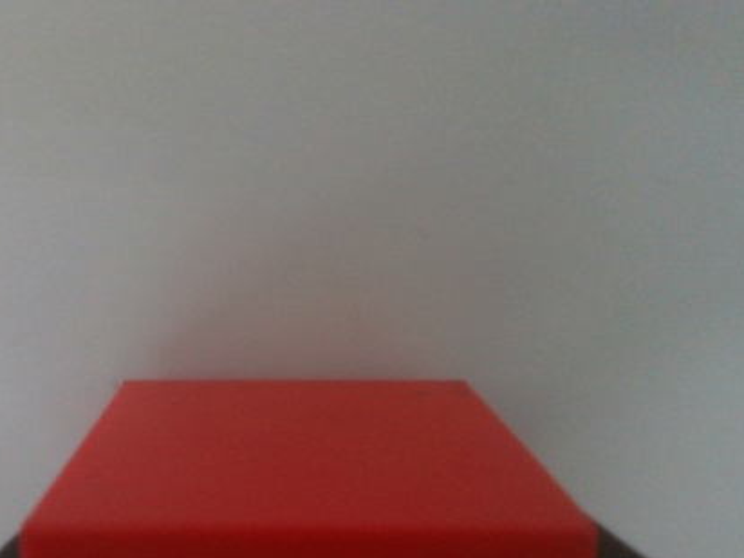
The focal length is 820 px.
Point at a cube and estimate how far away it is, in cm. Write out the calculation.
Location: (307, 515)
Edges: (31, 515), (585, 515)
Apparent size = 585 − 31 = 554 px
True size ≈ 5.7 cm
Distance from the camera = focal length × true size ÷ apparent size = 820 × 5.7 ÷ 554 = 8.4 cm
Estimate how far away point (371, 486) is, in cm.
9.3
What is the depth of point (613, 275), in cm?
14.0
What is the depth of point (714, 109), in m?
0.138
